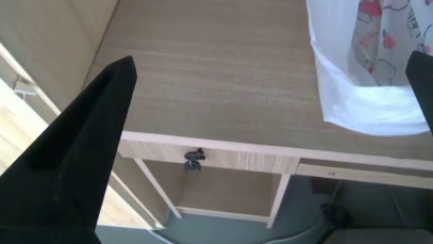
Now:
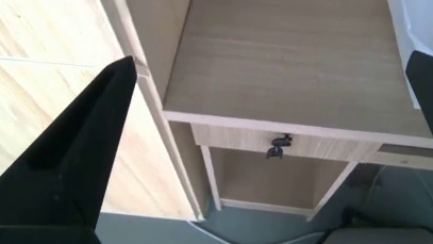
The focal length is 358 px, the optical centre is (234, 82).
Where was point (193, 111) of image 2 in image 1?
hidden
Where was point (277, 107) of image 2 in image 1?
[185, 120]
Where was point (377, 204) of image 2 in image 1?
[339, 210]
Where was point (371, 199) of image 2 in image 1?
[334, 206]
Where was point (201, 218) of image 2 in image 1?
[160, 226]
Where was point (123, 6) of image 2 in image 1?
out of view
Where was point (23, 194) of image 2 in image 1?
on the gripper
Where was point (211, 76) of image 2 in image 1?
hidden
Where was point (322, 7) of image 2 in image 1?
[248, 16]
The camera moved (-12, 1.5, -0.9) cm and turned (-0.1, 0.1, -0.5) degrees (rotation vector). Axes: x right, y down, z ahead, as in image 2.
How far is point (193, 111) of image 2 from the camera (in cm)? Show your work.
Same point in image 1: hidden, so can't triangulate
Estimated depth ≈ 46.5 cm
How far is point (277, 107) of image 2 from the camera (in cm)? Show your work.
Same point in image 1: (185, 120)
Lens distortion: small
Corrected for the turn = (185, 120) rotated by (0.1, -0.1, 0.5) degrees = (184, 119)
Parallax in x = 184 − 277 = -93 px
Pixels from centre = 184 − 234 = -50 px
Depth = (focal length × move right − pixels from centre × move ahead) / parallax = (358 × (-12) − (-50) × (-0.9)) / (-93) = (-4296 − 45) / (-93) = -4341 / (-93) = 46.7 cm
